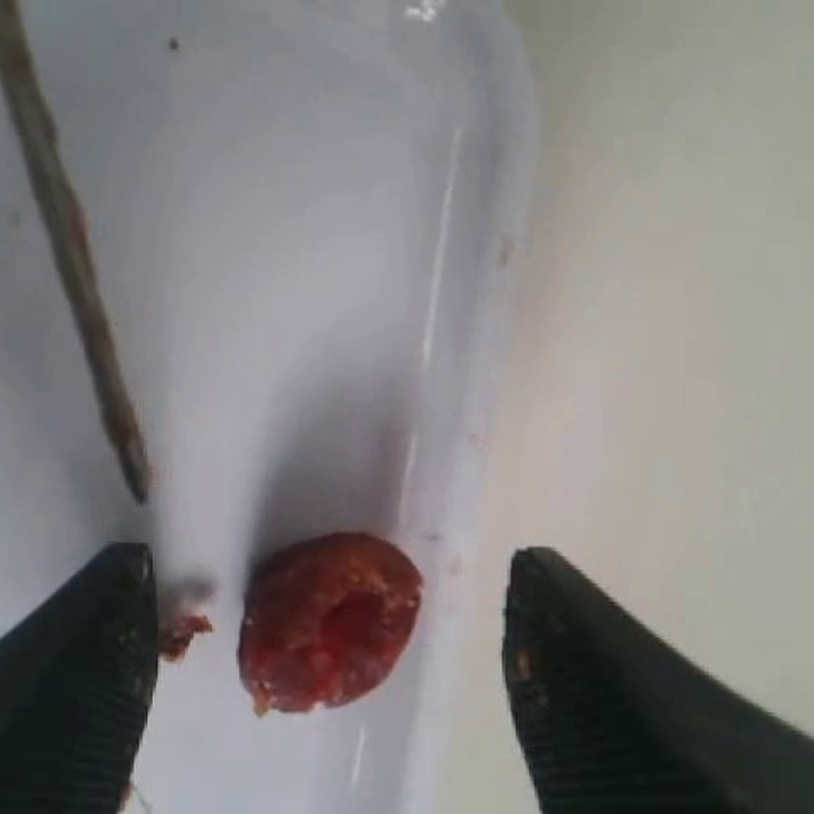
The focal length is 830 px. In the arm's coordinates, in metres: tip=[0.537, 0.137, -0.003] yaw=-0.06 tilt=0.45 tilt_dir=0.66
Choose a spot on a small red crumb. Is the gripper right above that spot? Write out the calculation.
Small red crumb: at (183, 633)
Spot straight below the gripper: (329, 599)
Gap right in the picture ≈ -0.020 m
Gap up in the picture ≈ -0.008 m
Picture right, in the arm's axes = (cos(yaw), sin(yaw)) = (cos(-0.06), sin(-0.06)) = (0.998, -0.060)
Picture up, in the arm's axes = (-sin(yaw), cos(yaw)) = (0.060, 0.998)
Move = gap right × picture right + gap up × picture up = -0.020 × (0.998, -0.060) + (-0.008) × (0.060, 0.998) = (-0.020, -0.007) m
Target = tip + move = (0.537, 0.137) + (-0.020, -0.007) = (0.517, 0.130) m
Length of the move = √((-0.020)² + (-0.007)²) = 0.021 m
Lined up (within 0.02 m)? 0.021 ≥ 0.02, so no
